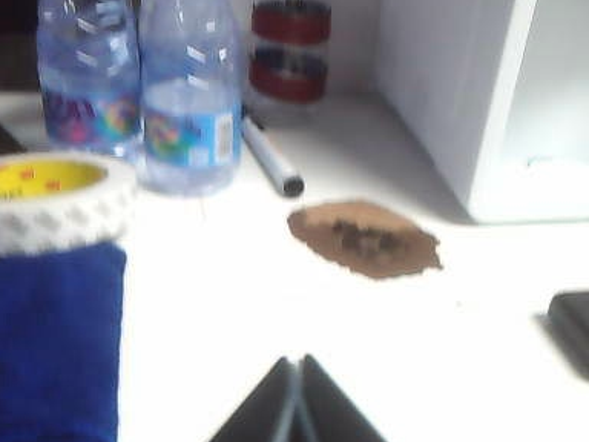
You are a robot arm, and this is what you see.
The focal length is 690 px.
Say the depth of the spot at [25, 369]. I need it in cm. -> 32.4 centimeters.
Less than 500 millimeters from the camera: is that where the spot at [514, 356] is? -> Yes.
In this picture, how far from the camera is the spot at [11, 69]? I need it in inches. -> 110.7 inches.
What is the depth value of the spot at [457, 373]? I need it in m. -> 0.347 meters.
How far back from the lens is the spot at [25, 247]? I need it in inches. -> 15.6 inches.
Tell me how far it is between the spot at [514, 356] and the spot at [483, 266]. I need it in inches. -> 3.0 inches.
